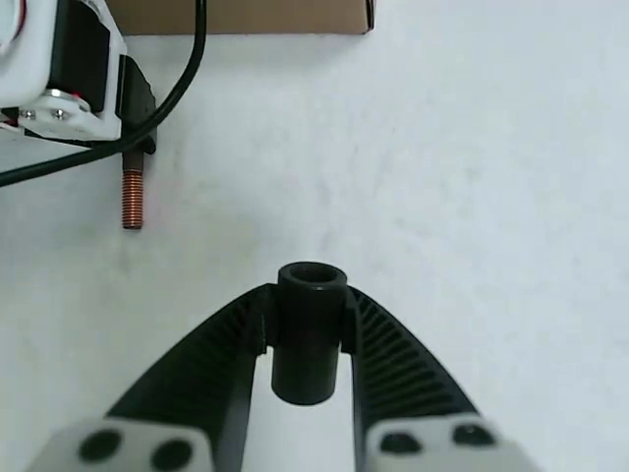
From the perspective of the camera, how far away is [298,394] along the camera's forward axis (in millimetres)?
133

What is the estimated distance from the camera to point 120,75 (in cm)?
17.2

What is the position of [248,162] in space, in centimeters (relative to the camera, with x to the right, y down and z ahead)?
(-3.9, -3.8, 22.9)

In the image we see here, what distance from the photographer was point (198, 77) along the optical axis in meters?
0.240

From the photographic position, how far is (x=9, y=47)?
0.130 meters

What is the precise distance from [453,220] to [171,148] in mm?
150

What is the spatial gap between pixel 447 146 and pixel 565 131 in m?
0.052

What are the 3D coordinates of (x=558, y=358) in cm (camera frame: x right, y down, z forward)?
(10.2, 5.3, 19.2)

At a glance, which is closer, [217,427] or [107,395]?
[217,427]

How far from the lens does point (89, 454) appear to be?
0.231 feet

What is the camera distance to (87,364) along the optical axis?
0.230 meters

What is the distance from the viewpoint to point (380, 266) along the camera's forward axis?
0.689 feet

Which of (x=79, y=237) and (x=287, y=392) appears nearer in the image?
(x=287, y=392)

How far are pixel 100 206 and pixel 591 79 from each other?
0.253 metres

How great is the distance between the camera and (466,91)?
0.214m

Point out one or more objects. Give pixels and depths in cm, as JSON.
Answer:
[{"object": "white table", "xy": [491, 196], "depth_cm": 20.5}, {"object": "black sleeve", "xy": [310, 338], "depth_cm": 12.7}]

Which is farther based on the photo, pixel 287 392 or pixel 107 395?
pixel 107 395

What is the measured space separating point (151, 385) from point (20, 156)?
0.227m
